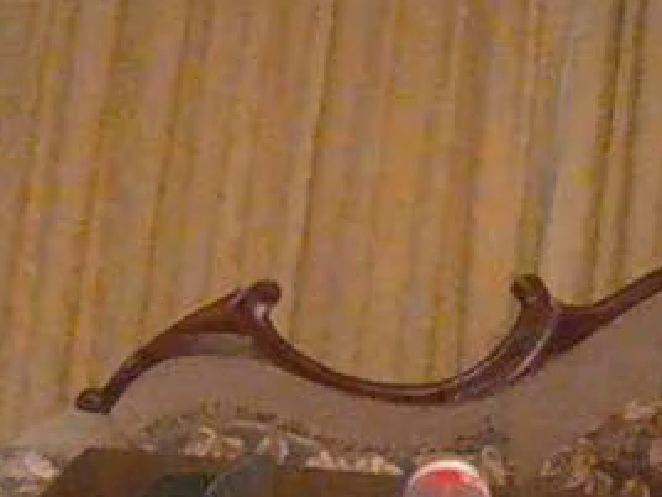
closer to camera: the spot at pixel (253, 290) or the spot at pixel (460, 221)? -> the spot at pixel (253, 290)
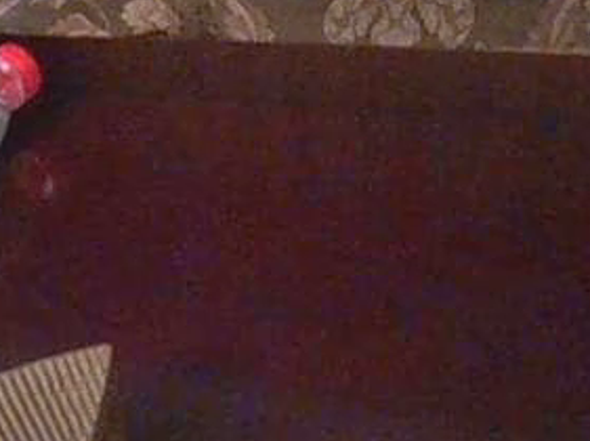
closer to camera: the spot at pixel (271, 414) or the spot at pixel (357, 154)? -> the spot at pixel (271, 414)
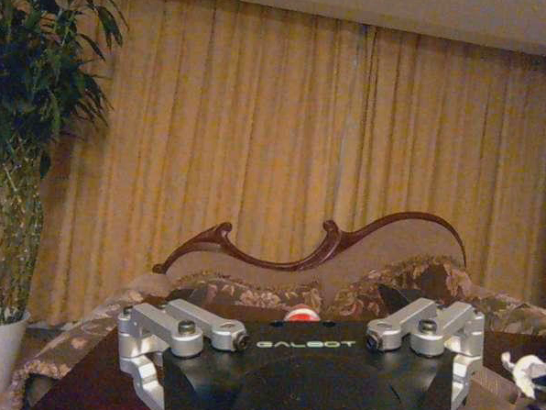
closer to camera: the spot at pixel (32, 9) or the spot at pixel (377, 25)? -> the spot at pixel (32, 9)
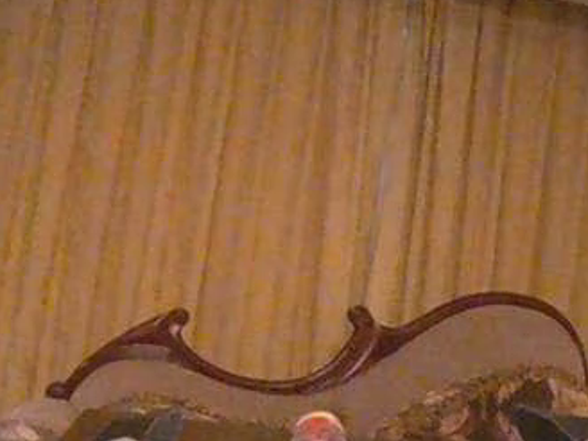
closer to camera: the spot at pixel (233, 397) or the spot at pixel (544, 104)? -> the spot at pixel (233, 397)
